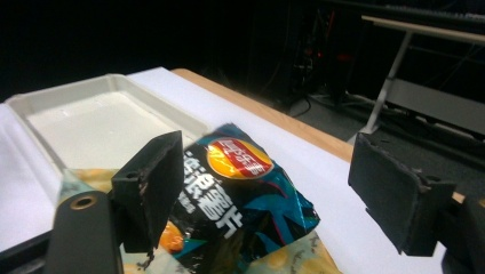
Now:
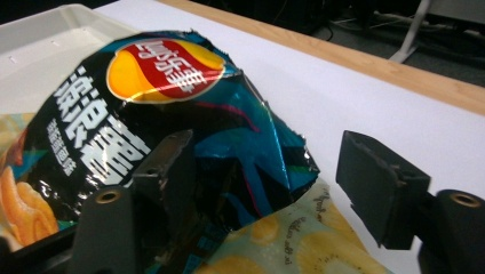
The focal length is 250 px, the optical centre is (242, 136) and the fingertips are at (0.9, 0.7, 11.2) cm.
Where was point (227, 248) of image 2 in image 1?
[250, 272]
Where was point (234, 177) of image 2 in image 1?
[266, 222]
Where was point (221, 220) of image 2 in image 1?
[251, 252]
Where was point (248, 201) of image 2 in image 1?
[275, 236]
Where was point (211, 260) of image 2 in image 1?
out of view
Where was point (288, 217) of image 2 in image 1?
[294, 250]
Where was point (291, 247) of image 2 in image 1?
[295, 269]
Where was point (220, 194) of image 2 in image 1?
[255, 233]
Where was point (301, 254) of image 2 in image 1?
[301, 273]
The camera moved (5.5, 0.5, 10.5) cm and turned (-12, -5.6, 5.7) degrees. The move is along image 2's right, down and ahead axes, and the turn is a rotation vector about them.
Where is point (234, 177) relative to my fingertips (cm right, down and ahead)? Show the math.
Match in image 1: (266, 222)
Lens distortion: small
Corrected for the turn = (266, 222) rotated by (12, 5.6, -5.7) degrees = (295, 164)
Shift in x = 295 - 234 = 61 px
Pixels from centre = 295 - 242 = 53 px
Depth = (focal length * move right - pixels from centre * move ahead) / shift = (250 * 5.5 - 53 * 10.5) / 61 = (1375 - 556.5) / 61 = 818.5 / 61 = 13.4 cm
Right of the camera = (x - centre x) * depth / focal length = (234 - 242) * 13.4 / 250 = -0.4 cm
Down from the camera = (y - centre y) * depth / focal length = (177 - 136) * 13.4 / 250 = 2.2 cm
Offset = (right, down, depth) - fingertips = (-0.4, 2.2, 13.4) - (0.9, 0.7, 11.2) = (-1.3, 1.5, 2.2) cm
Would closing now pinch that exact spot? no
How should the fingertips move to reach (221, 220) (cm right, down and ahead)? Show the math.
Match in image 1: (251, 252)
Lens distortion: small
Corrected for the turn = (251, 252) rotated by (12, 5.6, -5.7) degrees = (283, 192)
Shift in x = 283 - 221 = 62 px
Pixels from centre = 283 - 242 = 41 px
Depth = (focal length * move right - pixels from centre * move ahead) / shift = (250 * 5.5 - 41 * 10.5) / 62 = (1375 - 430.5) / 62 = 944.5 / 62 = 15.2 cm
Right of the camera = (x - centre x) * depth / focal length = (221 - 242) * 15.2 / 250 = -1.3 cm
Down from the camera = (y - centre y) * depth / focal length = (220 - 136) * 15.2 / 250 = 5.1 cm
Offset = (right, down, depth) - fingertips = (-1.3, 5.1, 15.2) - (0.9, 0.7, 11.2) = (-2.2, 4.4, 4.0) cm
Would closing now pinch that exact spot? no
